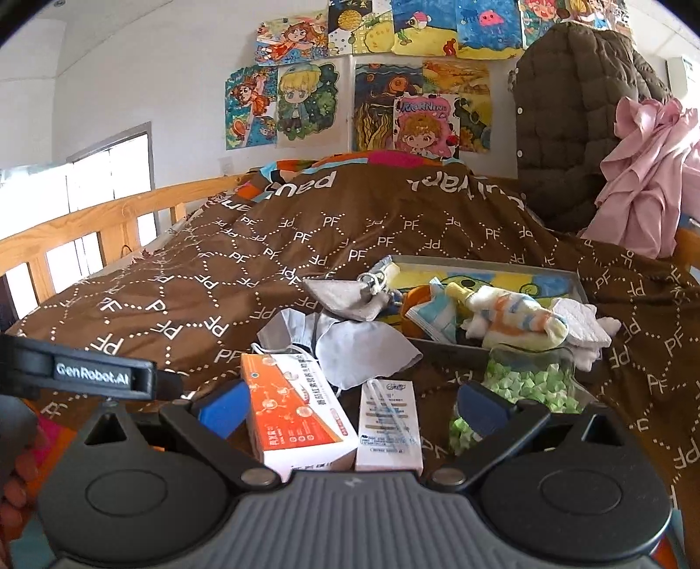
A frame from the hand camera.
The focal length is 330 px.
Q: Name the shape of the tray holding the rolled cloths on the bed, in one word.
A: Rectangular
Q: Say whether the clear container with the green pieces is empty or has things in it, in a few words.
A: It has things in it
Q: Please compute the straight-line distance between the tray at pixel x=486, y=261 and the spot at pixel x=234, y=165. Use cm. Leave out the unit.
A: 117.4
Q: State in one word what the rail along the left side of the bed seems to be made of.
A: Wood
